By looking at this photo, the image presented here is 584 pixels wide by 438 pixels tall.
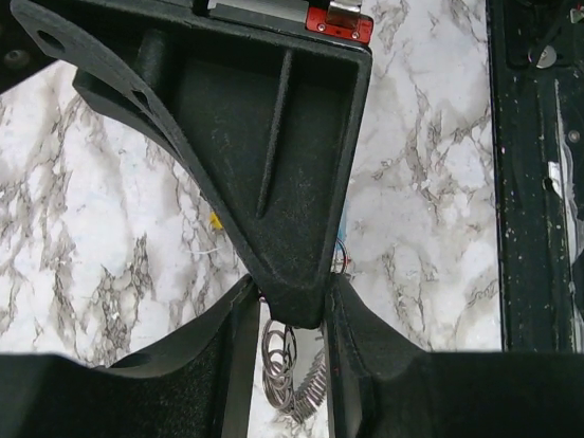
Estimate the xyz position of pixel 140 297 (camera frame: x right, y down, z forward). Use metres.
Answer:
(-0.161, 0.084, 0.446)

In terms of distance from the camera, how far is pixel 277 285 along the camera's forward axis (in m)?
0.123

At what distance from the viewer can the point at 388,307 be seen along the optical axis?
41.4 centimetres

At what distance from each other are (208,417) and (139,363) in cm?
1.6

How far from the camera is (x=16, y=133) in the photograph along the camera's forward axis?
0.510 meters

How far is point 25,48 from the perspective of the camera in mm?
165

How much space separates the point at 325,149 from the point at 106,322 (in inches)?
15.71

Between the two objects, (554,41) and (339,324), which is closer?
(339,324)

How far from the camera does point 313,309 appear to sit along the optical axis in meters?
0.124

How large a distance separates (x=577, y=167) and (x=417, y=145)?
0.550ft

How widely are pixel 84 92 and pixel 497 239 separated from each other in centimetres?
39.4

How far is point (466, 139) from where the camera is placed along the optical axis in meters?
0.443

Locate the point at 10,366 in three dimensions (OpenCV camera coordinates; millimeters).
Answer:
(-23, 12, 34)

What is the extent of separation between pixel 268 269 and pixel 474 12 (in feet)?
1.599

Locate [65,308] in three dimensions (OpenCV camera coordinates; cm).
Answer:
(-24.4, 9.6, 45.4)

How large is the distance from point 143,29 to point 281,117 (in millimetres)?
47

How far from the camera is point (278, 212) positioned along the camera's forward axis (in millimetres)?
127

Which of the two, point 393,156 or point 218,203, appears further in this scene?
point 393,156

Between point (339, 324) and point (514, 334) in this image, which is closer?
point (339, 324)

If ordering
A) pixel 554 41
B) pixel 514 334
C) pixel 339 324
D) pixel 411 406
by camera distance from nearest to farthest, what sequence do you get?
1. pixel 411 406
2. pixel 339 324
3. pixel 514 334
4. pixel 554 41

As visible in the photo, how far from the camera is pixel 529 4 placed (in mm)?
459

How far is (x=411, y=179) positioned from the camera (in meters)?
0.440

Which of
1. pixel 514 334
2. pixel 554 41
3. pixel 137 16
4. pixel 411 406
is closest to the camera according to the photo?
pixel 411 406
